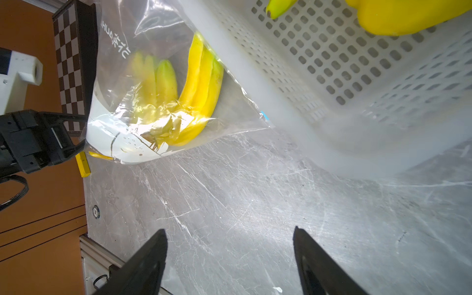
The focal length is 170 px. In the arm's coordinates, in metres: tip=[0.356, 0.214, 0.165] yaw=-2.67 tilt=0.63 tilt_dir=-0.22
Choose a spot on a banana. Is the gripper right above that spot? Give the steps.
Banana: at (276, 12)
Where the gripper would land: (286, 175)
Offset right in the picture ≈ -0.004 m
Offset up in the picture ≈ 0.169 m
Picture right, in the arm's axes = (cos(yaw), sin(yaw)) = (cos(-2.67), sin(-2.67)) = (-0.891, -0.454)
Picture up, in the arm's axes = (-sin(yaw), cos(yaw)) = (0.454, -0.891)
Move = offset right × picture right + offset up × picture up = -0.004 × (-0.891, -0.454) + 0.169 × (0.454, -0.891) = (0.080, -0.149) m
Goal = tip + move = (0.356, 0.214) + (0.080, -0.149) = (0.436, 0.065) m
Length of the move = √(0.080² + (-0.149)²) = 0.169 m
Lined up (within 0.02 m)? 0.169 ≥ 0.02, so no
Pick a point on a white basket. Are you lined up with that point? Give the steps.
White basket: at (367, 97)
Where the gripper would land: (286, 175)
Offset right in the picture ≈ 0.083 m
Offset up in the picture ≈ 0.091 m
Picture right, in the arm's axes = (cos(yaw), sin(yaw)) = (cos(-2.67), sin(-2.67)) = (-0.891, -0.454)
Picture up, in the arm's axes = (-sin(yaw), cos(yaw)) = (0.454, -0.891)
Move = offset right × picture right + offset up × picture up = 0.083 × (-0.891, -0.454) + 0.091 × (0.454, -0.891) = (-0.033, -0.119) m
Goal = tip + move = (0.356, 0.214) + (-0.033, -0.119) = (0.323, 0.095) m
Length of the move = √((-0.033)² + (-0.119)²) = 0.123 m
Lined up (within 0.02 m)? 0.123 ≥ 0.02, so no
